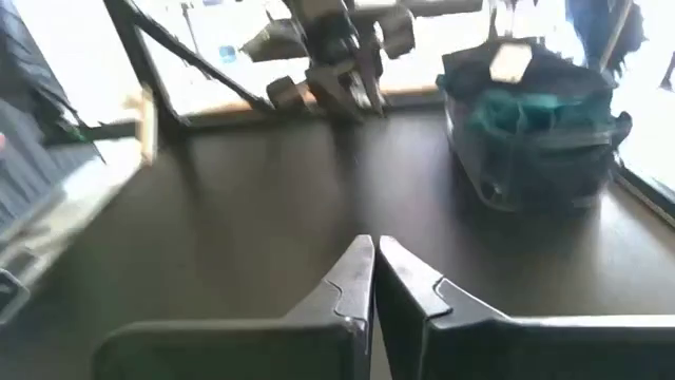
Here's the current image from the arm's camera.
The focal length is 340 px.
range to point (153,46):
624 millimeters.
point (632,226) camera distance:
374 millimeters.
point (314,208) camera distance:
461 millimeters.
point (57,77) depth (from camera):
686 millimeters.
